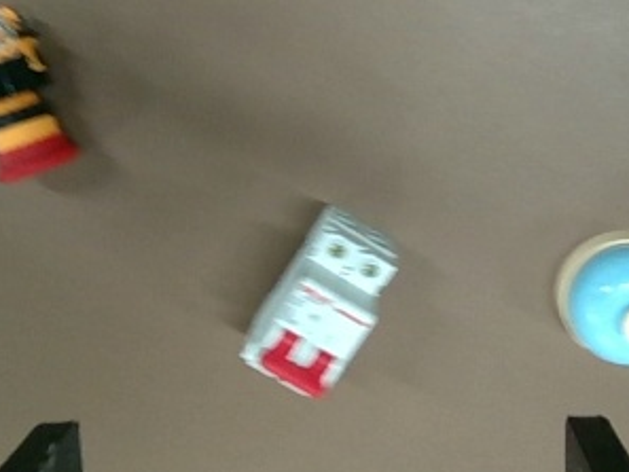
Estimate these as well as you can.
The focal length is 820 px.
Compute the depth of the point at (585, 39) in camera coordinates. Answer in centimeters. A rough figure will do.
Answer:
I'd say 37 centimeters.
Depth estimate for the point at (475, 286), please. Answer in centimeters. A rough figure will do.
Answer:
Estimated at 42 centimeters.
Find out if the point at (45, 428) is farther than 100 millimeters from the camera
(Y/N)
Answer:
Y
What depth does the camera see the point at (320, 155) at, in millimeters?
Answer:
Somewhere near 399 millimeters.
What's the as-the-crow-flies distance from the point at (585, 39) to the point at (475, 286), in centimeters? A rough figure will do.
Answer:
I get 13 centimeters.
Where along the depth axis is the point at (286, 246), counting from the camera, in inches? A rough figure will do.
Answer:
16 inches or so.
